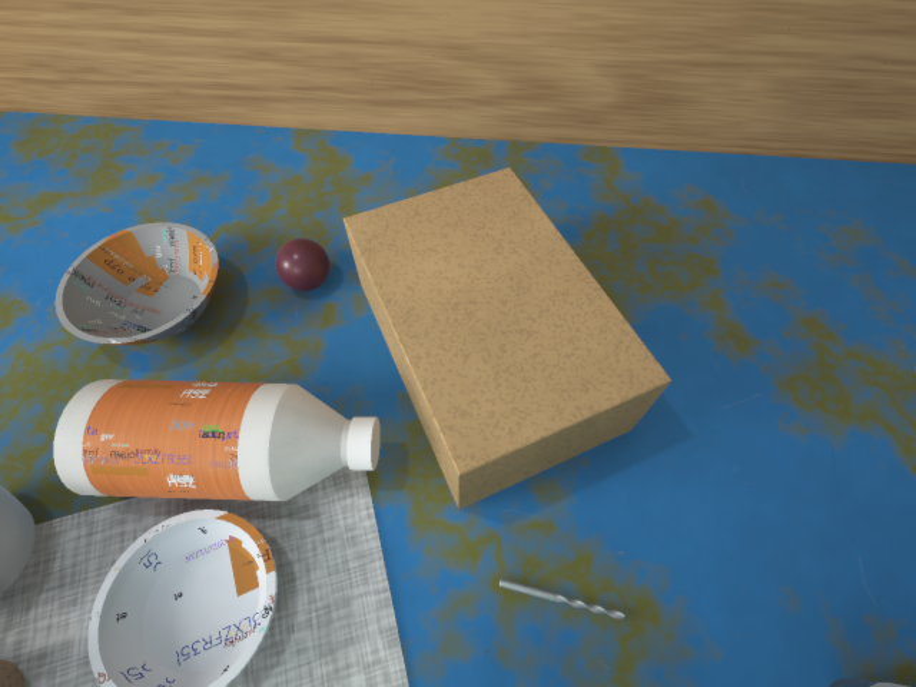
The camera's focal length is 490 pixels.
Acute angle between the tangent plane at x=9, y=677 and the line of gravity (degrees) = 7
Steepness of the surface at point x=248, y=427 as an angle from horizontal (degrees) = 8
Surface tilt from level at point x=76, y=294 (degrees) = 61
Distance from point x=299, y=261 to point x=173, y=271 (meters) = 0.112
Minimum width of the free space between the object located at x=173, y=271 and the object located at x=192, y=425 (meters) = 0.029
